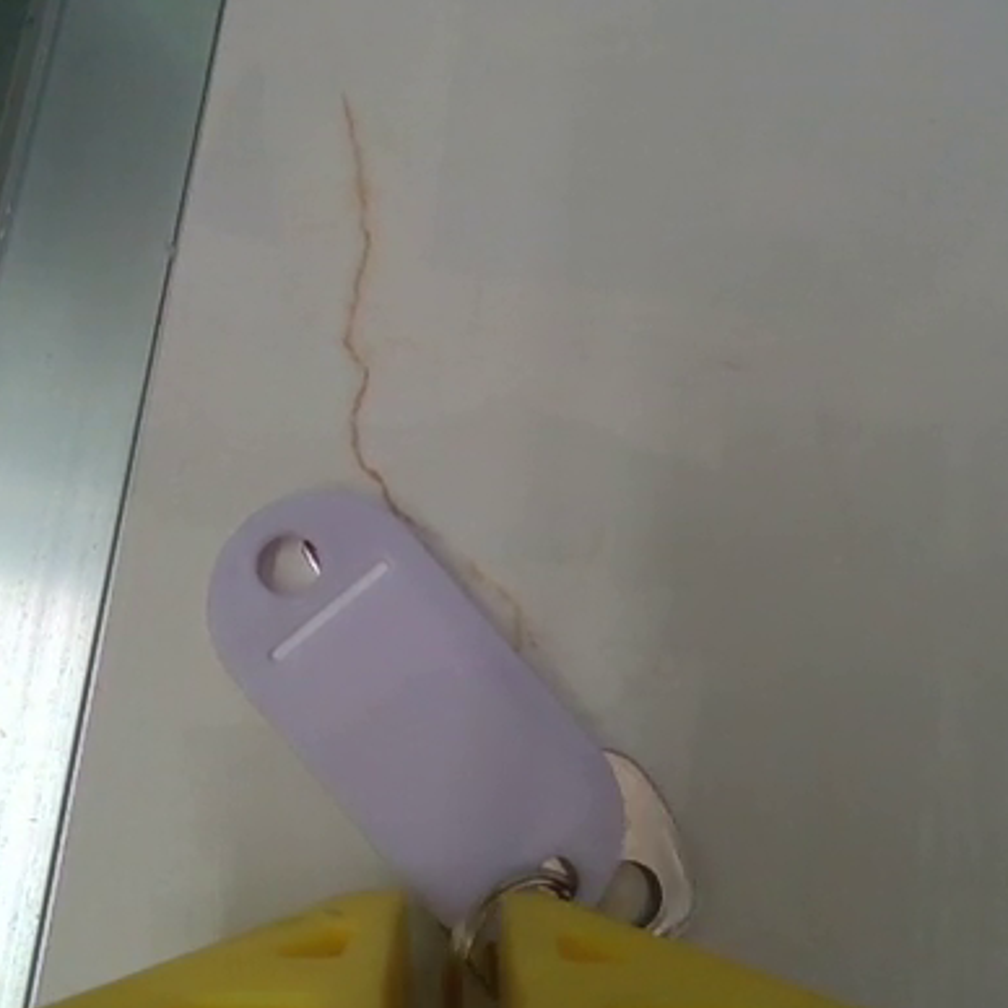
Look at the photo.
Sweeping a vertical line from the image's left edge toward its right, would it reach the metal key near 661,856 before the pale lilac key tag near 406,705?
no
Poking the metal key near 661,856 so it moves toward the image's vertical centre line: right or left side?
right
